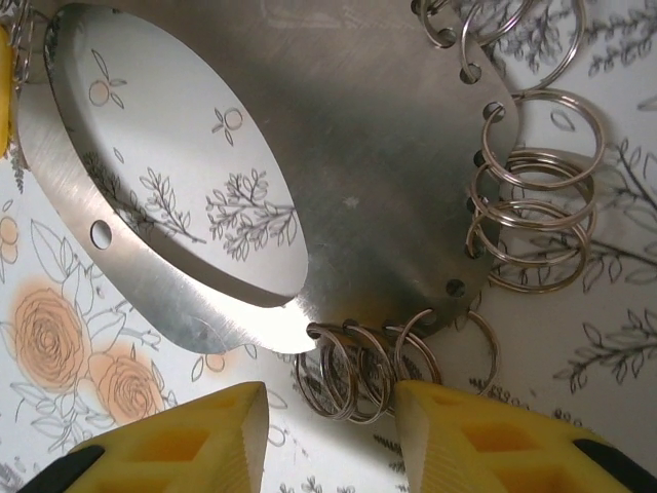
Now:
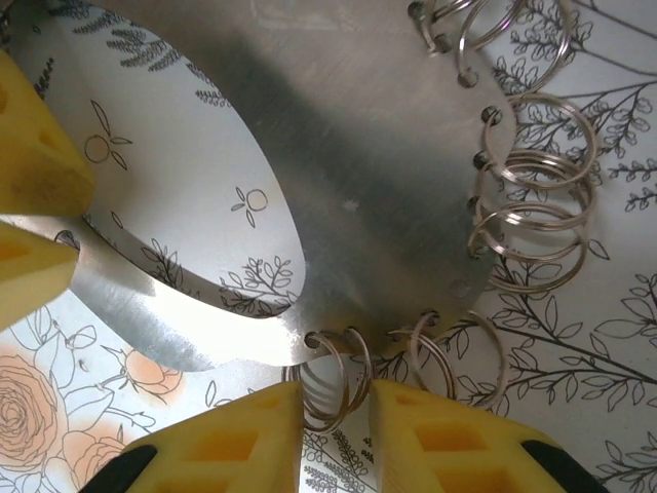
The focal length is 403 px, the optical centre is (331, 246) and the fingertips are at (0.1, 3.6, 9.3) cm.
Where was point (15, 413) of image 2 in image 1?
[51, 340]
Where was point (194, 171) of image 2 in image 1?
[179, 100]
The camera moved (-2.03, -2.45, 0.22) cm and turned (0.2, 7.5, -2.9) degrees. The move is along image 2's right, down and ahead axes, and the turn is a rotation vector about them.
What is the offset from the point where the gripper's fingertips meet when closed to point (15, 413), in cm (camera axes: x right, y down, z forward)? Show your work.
In image 1: (51, 340)
Lens distortion: small
Without the rotation = (51, 340) rotated by (-0.2, -7.5, 2.9) degrees = (-41, 335)
Disparity in y = 335 - 413 = -78 px
Pixels from centre = 335 - 246 = 89 px
Depth = (focal length * move down - pixels from centre * move ahead) / disparity = (403 * (-2.45) - 89 * 0.22) / (-78) = (-987.35 - 19.58) / (-78) = -1006.93 / (-78) = 12.9 cm
Right of the camera: about -10.3 cm
Down from the camera: about 5.4 cm
From the fingertips = (right, down, depth) - fingertips = (-10.3, 5.4, 12.9) - (0.1, 3.6, 9.3) = (-10.4, 1.8, 3.6) cm
Is that point where the fingertips would close? no
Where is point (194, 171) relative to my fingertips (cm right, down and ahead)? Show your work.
In image 1: (179, 100)
Lens distortion: small
Without the rotation = (179, 100) rotated by (-0.2, -7.5, 2.9) degrees = (124, 84)
Disparity in y = 84 - 171 = -87 px
Pixels from centre = 84 - 246 = -162 px
Depth = (focal length * move down - pixels from centre * move ahead) / disparity = (403 * (-2.45) - (-162) * 0.22) / (-87) = (-987.35 - (-35.64)) / (-87) = -951.71 / (-87) = 10.9 cm
Right of the camera = (x - centre x) * depth / focal length = (194 - 331) * 10.9 / 403 = -3.7 cm
Down from the camera = (y - centre y) * depth / focal length = (171 - 246) * 10.9 / 403 = -2.0 cm
From the fingertips = (right, down, depth) - fingertips = (-3.7, -2.0, 10.9) - (0.1, 3.6, 9.3) = (-3.8, -5.6, 1.6) cm
Is that point where the fingertips would close? no
